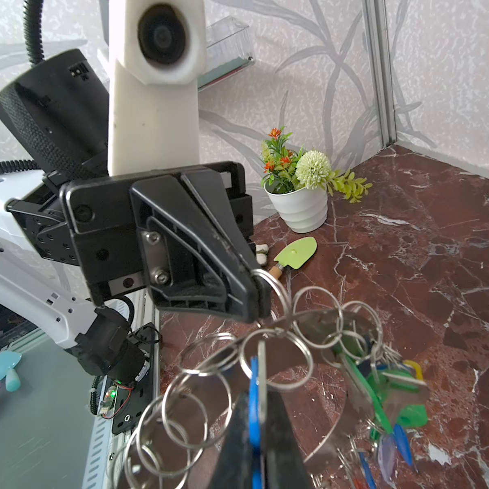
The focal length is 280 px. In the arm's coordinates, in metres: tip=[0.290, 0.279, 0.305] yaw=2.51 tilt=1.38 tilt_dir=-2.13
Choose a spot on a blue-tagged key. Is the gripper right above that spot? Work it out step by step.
Blue-tagged key: at (253, 375)
Where the gripper would land: (252, 404)
Offset right in the image ≈ 0.006 m
Offset up in the image ≈ 0.000 m
Image right, in the arm's axes = (cos(yaw), sin(yaw)) = (cos(2.51), sin(2.51)) = (-0.807, 0.590)
Image up, in the arm's axes = (-sin(yaw), cos(yaw)) = (-0.590, -0.807)
Move = offset right * image right + offset up * image up = 0.006 * (-0.807, 0.590) + 0.000 * (-0.590, -0.807) = (-0.005, 0.004) m
New position = tip + move = (0.290, 0.279) + (-0.005, 0.004) = (0.285, 0.283) m
Length of the move = sqrt((-0.005)^2 + 0.004^2) = 0.006 m
Lined up (within 0.02 m)? 0.006 < 0.02, so yes
